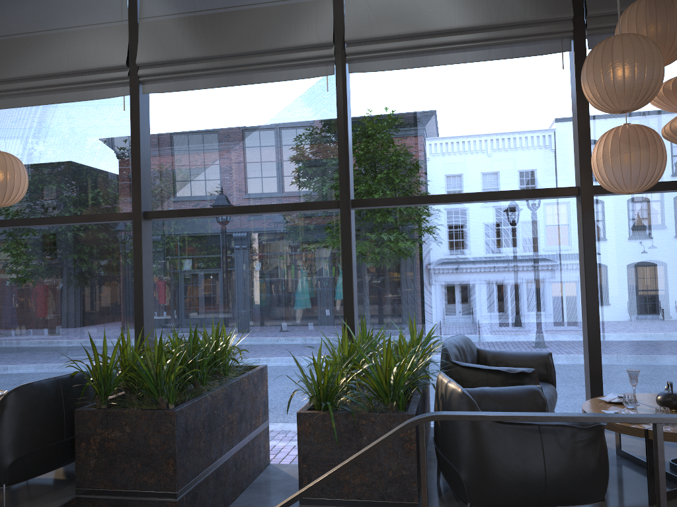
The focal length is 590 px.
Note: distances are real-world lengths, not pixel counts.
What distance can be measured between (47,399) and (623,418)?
3337 millimetres

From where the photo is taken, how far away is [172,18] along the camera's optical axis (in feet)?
18.8

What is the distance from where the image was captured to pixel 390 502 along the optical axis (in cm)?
336

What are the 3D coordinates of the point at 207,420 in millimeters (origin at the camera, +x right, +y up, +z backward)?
(-913, -1166, -4079)

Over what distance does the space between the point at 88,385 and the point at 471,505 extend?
8.44ft

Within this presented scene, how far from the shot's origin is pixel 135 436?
3674 millimetres

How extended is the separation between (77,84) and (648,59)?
5.11 metres

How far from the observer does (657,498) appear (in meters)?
1.91

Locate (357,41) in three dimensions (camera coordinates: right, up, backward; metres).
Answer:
(0.17, 1.92, -5.31)

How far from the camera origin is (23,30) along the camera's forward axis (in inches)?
238

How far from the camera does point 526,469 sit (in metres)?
2.89

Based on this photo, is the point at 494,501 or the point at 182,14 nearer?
the point at 494,501

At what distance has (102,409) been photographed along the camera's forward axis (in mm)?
3732

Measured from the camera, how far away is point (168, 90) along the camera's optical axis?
5727 millimetres

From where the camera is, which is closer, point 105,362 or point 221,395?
point 105,362

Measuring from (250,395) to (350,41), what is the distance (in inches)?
128

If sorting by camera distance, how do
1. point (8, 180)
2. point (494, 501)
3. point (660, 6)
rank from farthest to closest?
point (8, 180)
point (660, 6)
point (494, 501)

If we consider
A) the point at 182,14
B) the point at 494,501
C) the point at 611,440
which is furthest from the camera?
the point at 182,14

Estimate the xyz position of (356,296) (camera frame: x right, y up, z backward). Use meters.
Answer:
(0.17, -0.40, -5.44)

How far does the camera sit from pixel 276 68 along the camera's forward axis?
5.52 metres

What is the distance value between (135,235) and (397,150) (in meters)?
15.5

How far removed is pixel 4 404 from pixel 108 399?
670 mm

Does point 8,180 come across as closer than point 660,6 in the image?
No
